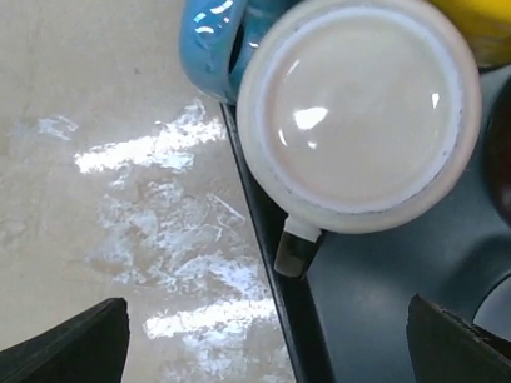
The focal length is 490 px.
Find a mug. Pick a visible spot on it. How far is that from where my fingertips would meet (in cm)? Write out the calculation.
Where the fingertips would meet: pixel (267, 311), depth ≈ 14.9 cm
Mug: pixel (360, 103), depth ≈ 16.5 cm
Ahead = object depth − fingertip depth = 16.5 − 14.9 = 1.6 cm
Right of the fingertips ≈ 3.1 cm
Down from the fingertips ≈ -6.8 cm
Distance = √(ahead² + right² + down²) = √(1.6² + 3.1² + (-6.8)²) = 7.6 cm
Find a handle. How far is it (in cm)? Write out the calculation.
Pixel: (299, 243)
Edges: (280, 243), (316, 254)
Span in pixels = √((316 − 280)² + (254 − 243)²) = 38 px
Physical span ≈ 1.6 cm
Depth = focal length × physical span / span in pixels = 490 × 1.6 / 38 = 20.6 cm
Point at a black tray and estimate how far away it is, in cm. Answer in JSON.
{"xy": [343, 316], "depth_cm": 27.0}
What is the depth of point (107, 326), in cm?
12.9
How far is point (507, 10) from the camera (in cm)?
15.3
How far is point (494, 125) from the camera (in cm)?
23.3
